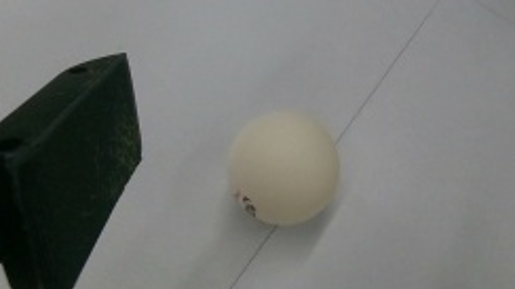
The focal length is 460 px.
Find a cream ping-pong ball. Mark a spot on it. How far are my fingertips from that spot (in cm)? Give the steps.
Where the fingertips would meet: at (321, 98), depth ≈ 10.8 cm
Cream ping-pong ball: at (283, 155), depth ≈ 14.8 cm
Ahead = object depth - fingertip depth = 14.8 - 10.8 = 4.0 cm
Right of the fingertips ≈ -1.0 cm
Down from the fingertips ≈ 1.7 cm
Straight-line distance = sqrt(ahead^2 + right^2 + down^2) = sqrt(4.0^2 + (-1.0)^2 + 1.7^2) = 4.5 cm
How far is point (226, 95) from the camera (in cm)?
19.6
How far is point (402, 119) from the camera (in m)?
0.20
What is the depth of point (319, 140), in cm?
15.6
